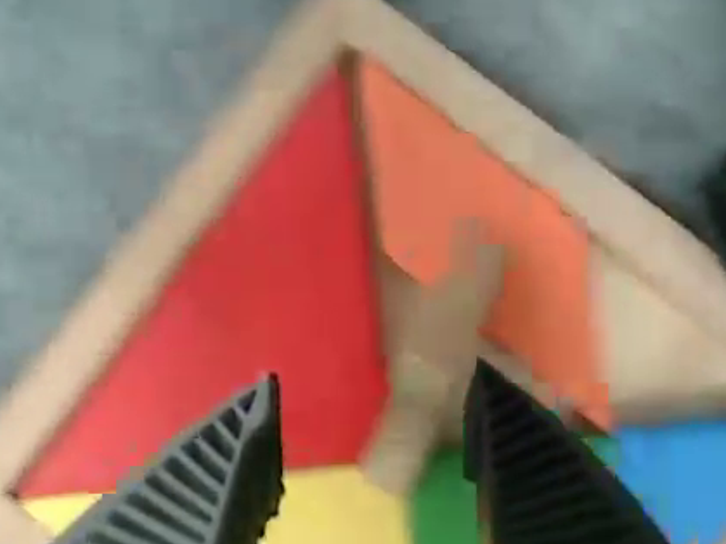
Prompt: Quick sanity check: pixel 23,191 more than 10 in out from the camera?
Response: No.

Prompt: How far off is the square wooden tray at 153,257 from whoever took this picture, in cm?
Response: Around 14.6 cm.

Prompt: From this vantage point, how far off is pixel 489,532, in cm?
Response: Around 9.4 cm.

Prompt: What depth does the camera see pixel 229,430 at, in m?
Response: Around 0.112 m.

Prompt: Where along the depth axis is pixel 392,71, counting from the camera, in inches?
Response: Around 5.6 in.

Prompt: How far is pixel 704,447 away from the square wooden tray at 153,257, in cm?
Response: Around 10.4 cm.

